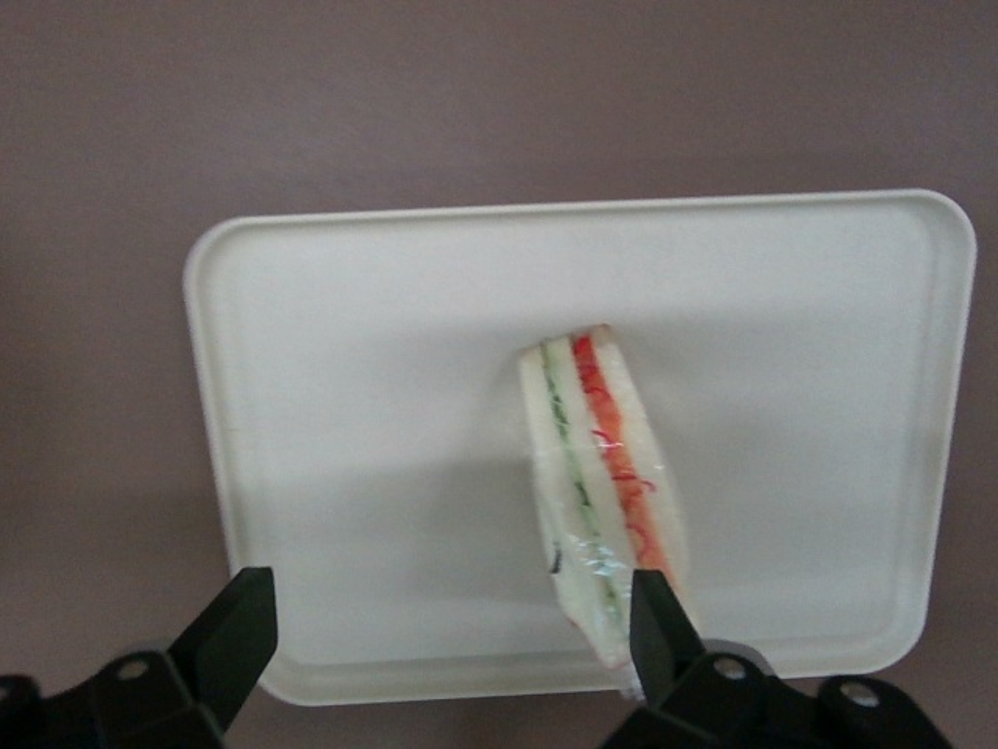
Question: Side offset from my fingertips to the sandwich at [591, 500] (centimetres)?
Answer: 4.8 cm to the right

Question: How much farther forward along the gripper's pointing direction is the sandwich at [591, 500] than the fingertips (centimetres)?
Answer: 7.8 cm

Question: Need to align with the tray at [345, 358]: what's my horizontal and vertical correction (centimetres)?
Answer: 6.6 cm to the left, then 4.1 cm up

Question: Distance from the jaw tips to the tray at [345, 358] along the approach axis (centimetres)?
Answer: 14.7 cm

